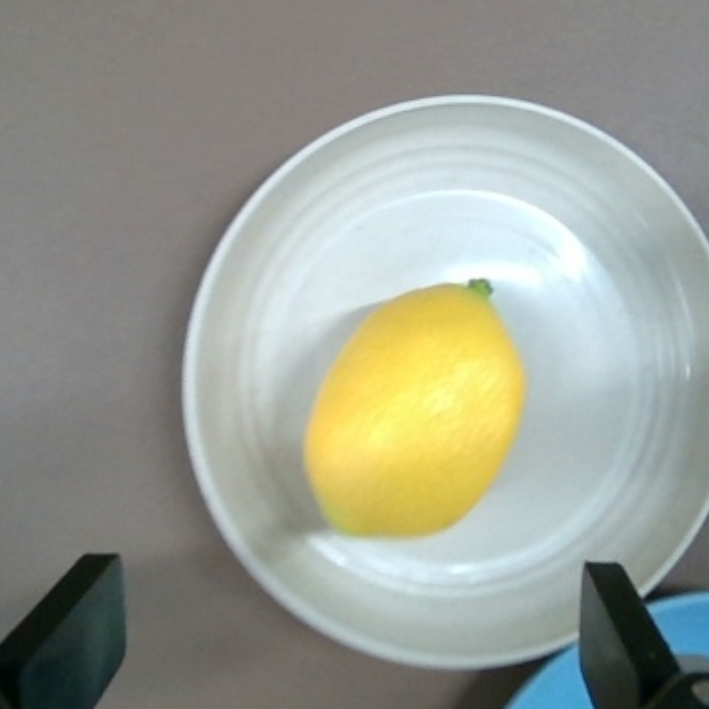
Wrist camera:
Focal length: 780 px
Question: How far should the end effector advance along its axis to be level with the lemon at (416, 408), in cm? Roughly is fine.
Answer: 6

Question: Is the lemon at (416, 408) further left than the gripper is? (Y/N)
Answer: N

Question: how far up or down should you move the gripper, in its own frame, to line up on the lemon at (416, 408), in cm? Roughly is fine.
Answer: up 3

